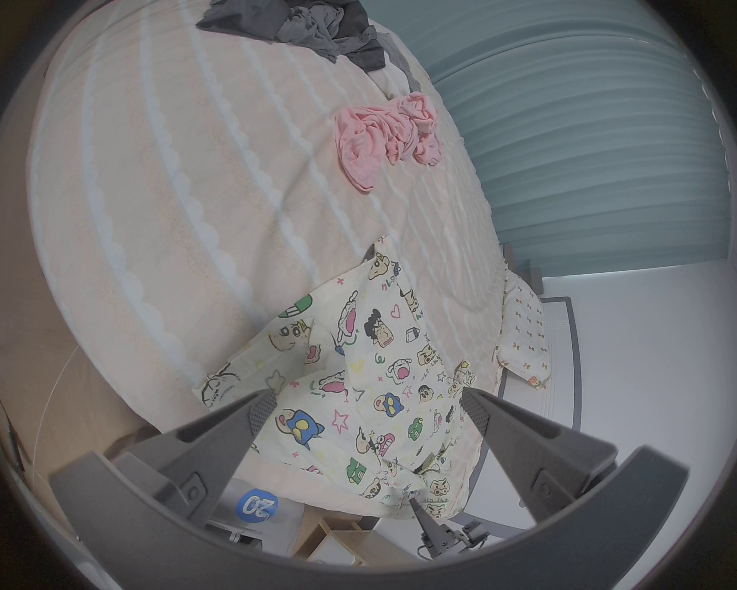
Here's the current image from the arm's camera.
I need the depth offset of the spot at column 536, row 220 relative to the spot at column 418, row 331, please. I need it in centimeters.
=> 77.8 cm
I need the depth offset of the spot at column 417, row 421 relative to the spot at column 380, row 355, please. I need it in centimeters.
=> 5.1 cm
